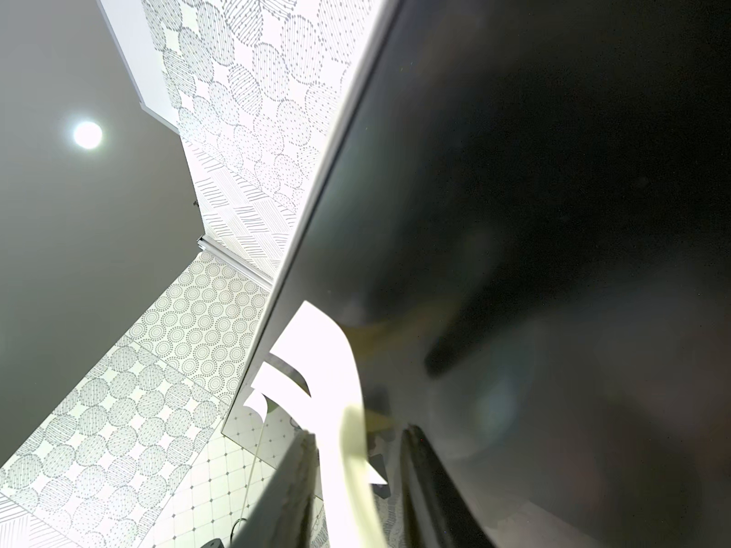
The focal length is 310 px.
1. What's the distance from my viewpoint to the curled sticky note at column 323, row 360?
0.11m
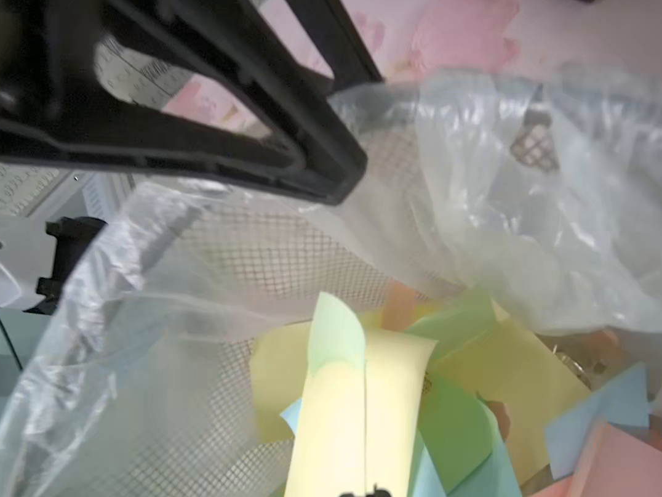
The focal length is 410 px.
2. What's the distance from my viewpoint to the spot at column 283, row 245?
0.15m
